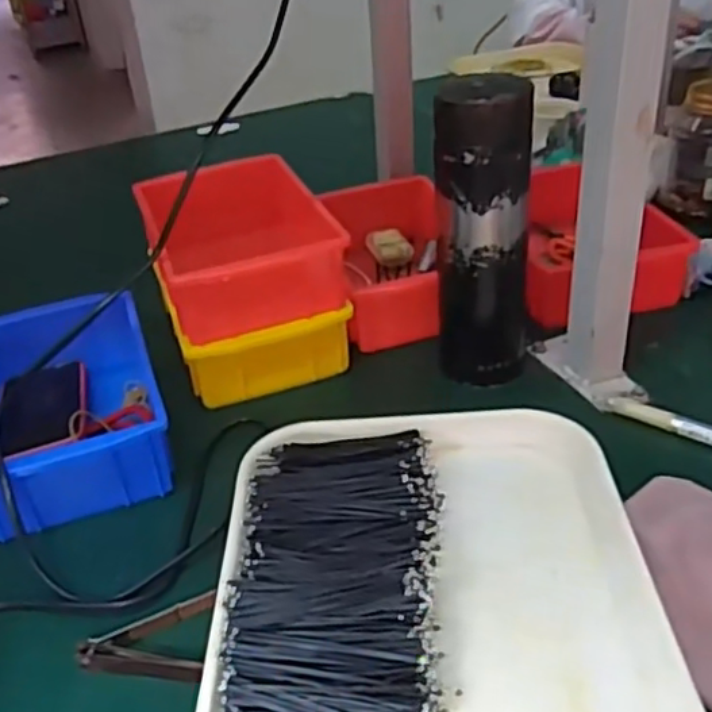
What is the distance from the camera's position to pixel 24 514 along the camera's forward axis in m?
0.491

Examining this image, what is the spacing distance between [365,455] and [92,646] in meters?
0.198

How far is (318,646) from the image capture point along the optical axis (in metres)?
0.410

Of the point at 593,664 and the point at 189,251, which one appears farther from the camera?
the point at 189,251

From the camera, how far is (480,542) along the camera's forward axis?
48.0 cm

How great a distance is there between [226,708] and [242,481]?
0.512 ft

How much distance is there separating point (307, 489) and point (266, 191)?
324 millimetres

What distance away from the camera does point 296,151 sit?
4.039 ft

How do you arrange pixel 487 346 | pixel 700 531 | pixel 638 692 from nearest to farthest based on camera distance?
pixel 638 692
pixel 700 531
pixel 487 346

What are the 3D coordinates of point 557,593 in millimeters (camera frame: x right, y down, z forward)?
(107, 128, 445)

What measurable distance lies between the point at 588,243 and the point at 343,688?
32.8cm

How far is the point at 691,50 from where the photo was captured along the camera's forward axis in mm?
997

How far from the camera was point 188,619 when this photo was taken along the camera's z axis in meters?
0.453

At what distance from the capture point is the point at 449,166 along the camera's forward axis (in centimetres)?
53.2

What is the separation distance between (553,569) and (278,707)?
17.0cm

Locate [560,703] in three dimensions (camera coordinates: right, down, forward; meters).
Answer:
(0.096, 0.165, 0.394)

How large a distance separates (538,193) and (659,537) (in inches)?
16.45

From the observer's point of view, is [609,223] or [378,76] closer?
[609,223]

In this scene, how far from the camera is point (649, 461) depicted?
522 millimetres

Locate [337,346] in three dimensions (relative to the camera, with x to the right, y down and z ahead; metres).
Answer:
(-0.016, -0.008, 0.623)

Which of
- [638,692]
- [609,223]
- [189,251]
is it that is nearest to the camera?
[638,692]

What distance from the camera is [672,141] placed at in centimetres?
82.0
